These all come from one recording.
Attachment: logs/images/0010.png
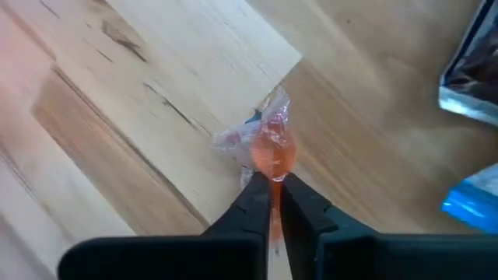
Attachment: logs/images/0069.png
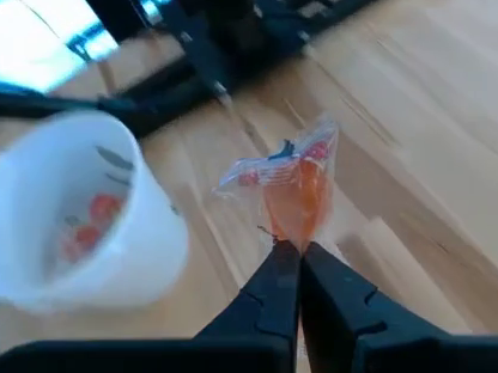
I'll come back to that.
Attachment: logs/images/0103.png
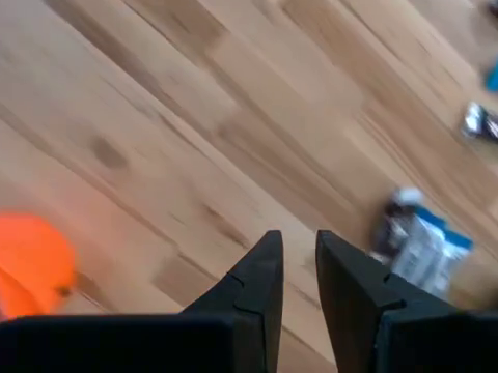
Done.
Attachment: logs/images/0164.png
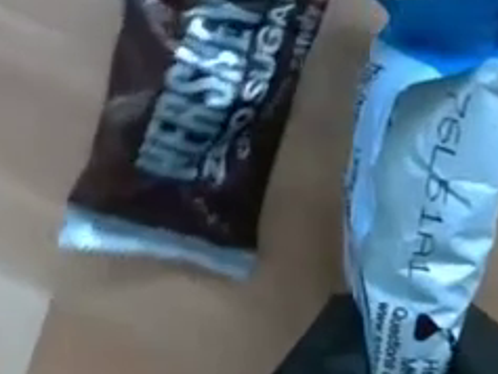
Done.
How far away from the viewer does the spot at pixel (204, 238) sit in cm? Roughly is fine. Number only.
12
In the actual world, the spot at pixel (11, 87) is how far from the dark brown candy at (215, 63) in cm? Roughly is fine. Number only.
4
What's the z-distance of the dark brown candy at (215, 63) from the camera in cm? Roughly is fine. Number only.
10
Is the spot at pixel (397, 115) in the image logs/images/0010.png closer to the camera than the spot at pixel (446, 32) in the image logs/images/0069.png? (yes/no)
Yes.
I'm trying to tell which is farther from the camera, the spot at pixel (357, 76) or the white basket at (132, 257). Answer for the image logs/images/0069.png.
spot at pixel (357, 76)
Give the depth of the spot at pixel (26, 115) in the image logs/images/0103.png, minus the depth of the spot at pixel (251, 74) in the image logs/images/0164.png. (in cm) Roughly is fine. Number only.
19
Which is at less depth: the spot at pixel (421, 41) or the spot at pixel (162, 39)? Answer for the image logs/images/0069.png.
spot at pixel (421, 41)
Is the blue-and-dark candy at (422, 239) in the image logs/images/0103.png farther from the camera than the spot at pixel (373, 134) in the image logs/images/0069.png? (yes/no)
No.
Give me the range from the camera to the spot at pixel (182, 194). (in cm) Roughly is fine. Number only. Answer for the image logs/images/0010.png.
13
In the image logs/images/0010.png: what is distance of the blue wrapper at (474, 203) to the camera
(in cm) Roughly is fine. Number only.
8
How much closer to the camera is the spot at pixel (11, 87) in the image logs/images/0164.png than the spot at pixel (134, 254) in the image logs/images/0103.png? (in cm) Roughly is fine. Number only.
19
